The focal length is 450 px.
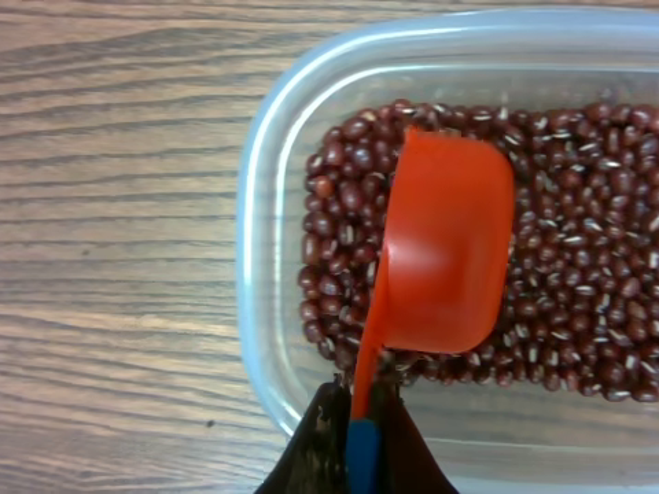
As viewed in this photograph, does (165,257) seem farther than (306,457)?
Yes

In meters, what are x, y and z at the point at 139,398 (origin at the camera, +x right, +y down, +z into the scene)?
(-0.082, 0.066, 0.201)

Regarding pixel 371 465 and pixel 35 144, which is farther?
pixel 35 144

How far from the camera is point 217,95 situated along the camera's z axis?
0.184 metres

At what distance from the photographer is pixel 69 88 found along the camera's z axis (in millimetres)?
192

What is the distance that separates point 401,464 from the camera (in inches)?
2.37

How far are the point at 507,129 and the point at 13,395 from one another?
232 mm

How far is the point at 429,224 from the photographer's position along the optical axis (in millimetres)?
107

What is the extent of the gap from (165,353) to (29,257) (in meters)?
0.071

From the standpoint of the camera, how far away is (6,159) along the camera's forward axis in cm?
19.9

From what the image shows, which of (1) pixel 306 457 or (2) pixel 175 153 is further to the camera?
(2) pixel 175 153

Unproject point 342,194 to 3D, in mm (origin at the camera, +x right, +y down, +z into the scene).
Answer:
(4, -16, 139)

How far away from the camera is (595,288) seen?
136 mm

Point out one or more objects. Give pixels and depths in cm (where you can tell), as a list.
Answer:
- red scoop [445,254]: 10.6 cm
- clear plastic tub [264,206]

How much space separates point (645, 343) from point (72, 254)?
22.1 cm

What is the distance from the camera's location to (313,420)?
0.074 meters

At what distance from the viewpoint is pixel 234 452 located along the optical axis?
0.646 feet

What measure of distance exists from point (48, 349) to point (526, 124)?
0.699ft
